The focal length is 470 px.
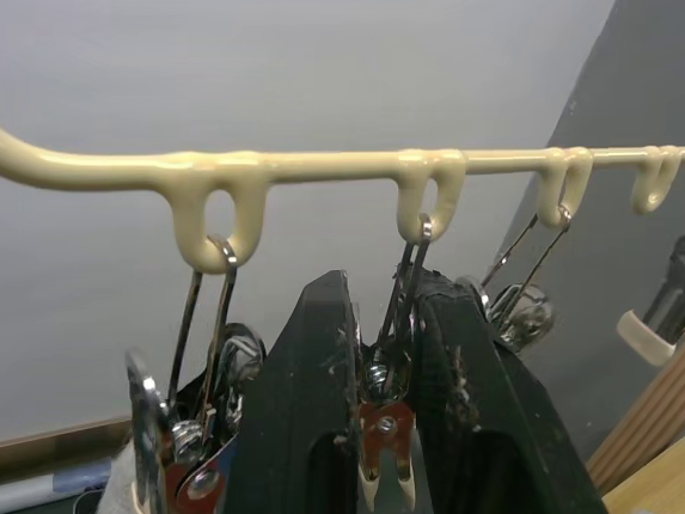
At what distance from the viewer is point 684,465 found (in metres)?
0.41

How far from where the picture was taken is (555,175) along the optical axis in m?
0.10

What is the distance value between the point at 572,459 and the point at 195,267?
2.48 inches

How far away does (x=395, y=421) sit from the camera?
0.316 ft

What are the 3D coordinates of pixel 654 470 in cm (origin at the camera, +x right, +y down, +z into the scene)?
(26.1, 17.9, 39.6)

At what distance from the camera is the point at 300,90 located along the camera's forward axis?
0.66 metres

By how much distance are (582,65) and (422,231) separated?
0.97 meters

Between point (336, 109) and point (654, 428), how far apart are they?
0.56 m

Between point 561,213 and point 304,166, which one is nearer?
point 304,166

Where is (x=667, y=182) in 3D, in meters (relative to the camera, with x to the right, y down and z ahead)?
(0.084, -0.019, 0.121)

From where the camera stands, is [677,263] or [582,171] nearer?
[582,171]

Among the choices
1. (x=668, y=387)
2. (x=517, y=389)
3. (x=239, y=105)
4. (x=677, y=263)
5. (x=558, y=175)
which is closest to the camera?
(x=517, y=389)

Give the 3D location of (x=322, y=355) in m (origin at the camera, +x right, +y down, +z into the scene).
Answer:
(-0.003, 0.014, 0.070)

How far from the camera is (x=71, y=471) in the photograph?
867 mm

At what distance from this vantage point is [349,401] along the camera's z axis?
62 millimetres

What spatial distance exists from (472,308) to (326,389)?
0.03 meters

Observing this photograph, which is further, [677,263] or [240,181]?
[677,263]

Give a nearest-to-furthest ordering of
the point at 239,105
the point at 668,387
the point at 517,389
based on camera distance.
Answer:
1. the point at 517,389
2. the point at 668,387
3. the point at 239,105

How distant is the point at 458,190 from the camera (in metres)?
0.09

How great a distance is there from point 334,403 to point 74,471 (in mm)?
1019

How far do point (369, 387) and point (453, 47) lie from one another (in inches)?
29.46

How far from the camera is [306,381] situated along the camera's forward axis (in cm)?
6.5

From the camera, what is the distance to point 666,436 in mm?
475
